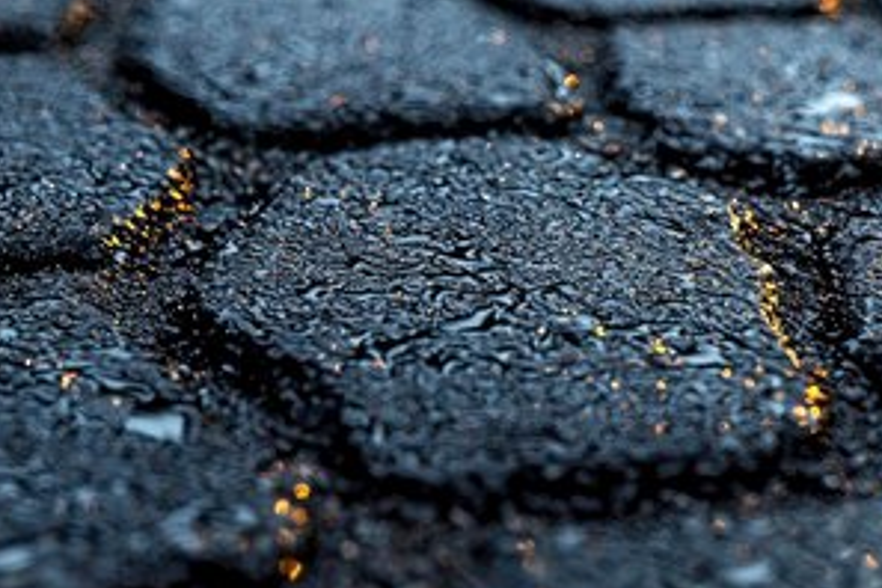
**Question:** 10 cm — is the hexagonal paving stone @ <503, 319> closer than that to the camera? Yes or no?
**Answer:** No.

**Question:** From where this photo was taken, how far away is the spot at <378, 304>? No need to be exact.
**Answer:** 30 cm.

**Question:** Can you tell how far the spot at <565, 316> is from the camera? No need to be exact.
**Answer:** 30 cm.

